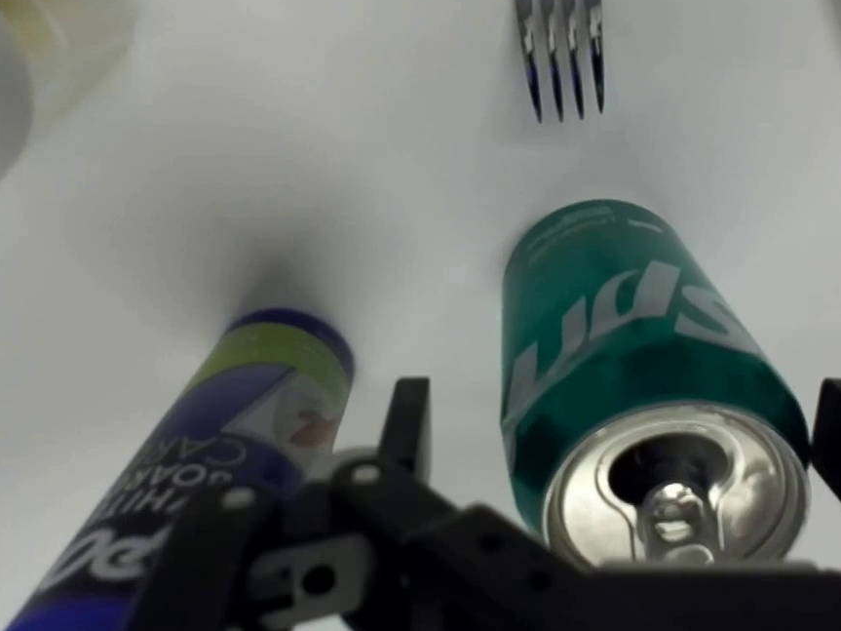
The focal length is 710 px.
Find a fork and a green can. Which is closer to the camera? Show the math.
Fork: pixel (551, 30), depth ≈ 19.9 cm
Green can: pixel (646, 381), depth ≈ 14.6 cm
Comparison: 14.6 < 19.9
Closer to the camera: green can
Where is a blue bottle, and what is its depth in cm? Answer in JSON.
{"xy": [187, 458], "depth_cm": 16.8}
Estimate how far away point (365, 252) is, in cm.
23.9
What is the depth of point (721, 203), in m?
0.232
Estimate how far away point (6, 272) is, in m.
0.242
